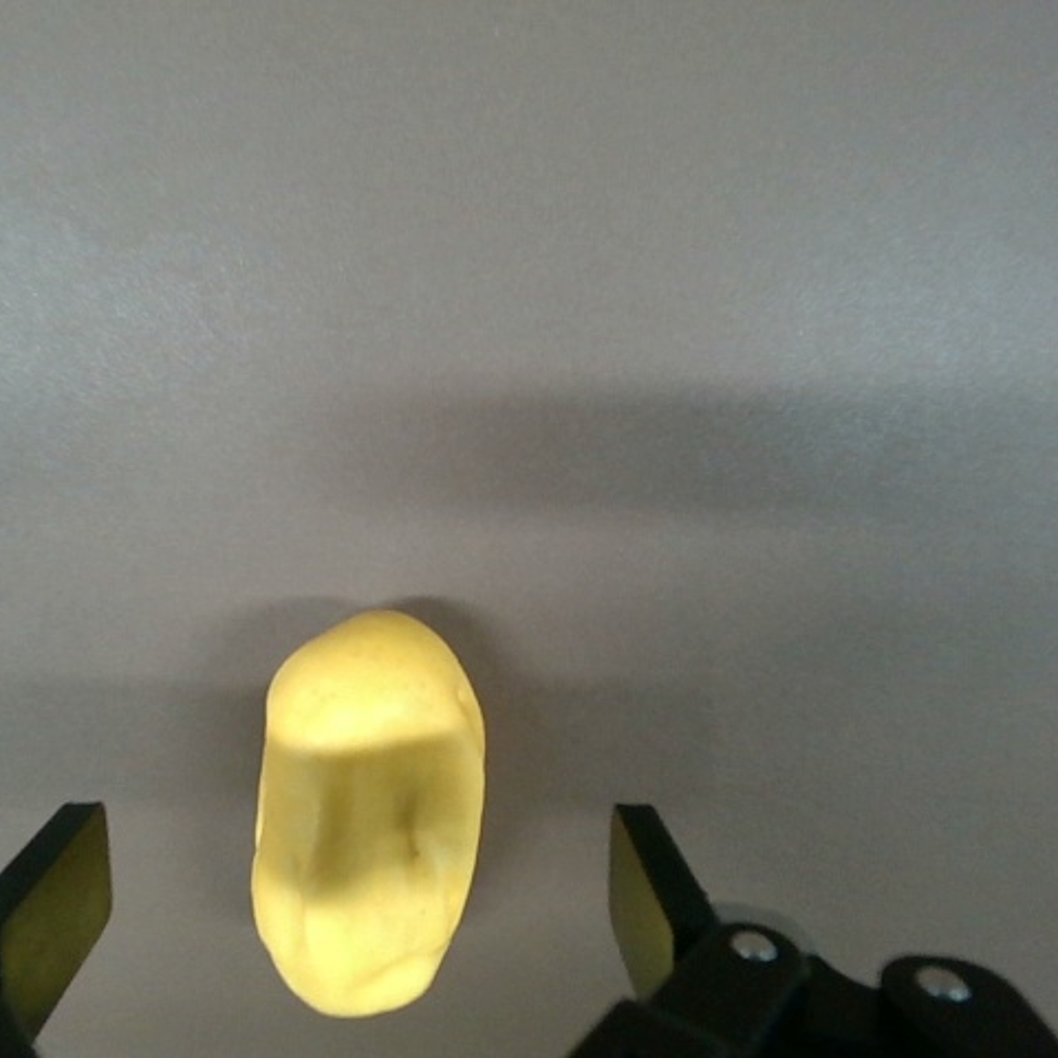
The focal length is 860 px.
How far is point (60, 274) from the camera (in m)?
0.204
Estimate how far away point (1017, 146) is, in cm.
19.3
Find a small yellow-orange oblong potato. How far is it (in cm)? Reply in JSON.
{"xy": [375, 737], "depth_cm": 16.9}
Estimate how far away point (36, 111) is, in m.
0.197
